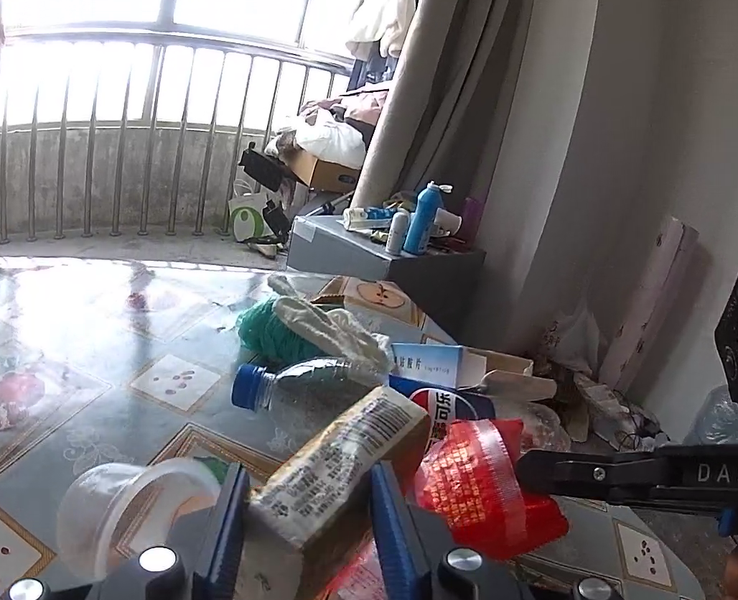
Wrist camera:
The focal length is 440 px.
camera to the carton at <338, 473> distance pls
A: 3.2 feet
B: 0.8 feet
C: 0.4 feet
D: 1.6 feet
C

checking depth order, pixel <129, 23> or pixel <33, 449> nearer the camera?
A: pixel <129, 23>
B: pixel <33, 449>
B

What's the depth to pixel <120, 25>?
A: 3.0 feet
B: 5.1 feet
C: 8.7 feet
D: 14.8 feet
B

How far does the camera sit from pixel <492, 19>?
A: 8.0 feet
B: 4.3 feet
B

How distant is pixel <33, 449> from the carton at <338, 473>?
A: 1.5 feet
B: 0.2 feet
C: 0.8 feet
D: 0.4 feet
C

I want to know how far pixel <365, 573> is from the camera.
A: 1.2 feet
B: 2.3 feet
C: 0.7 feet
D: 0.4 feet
C

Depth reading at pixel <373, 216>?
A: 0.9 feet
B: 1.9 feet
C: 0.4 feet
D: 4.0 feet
D

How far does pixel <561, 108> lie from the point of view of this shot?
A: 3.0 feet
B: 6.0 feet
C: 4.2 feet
C

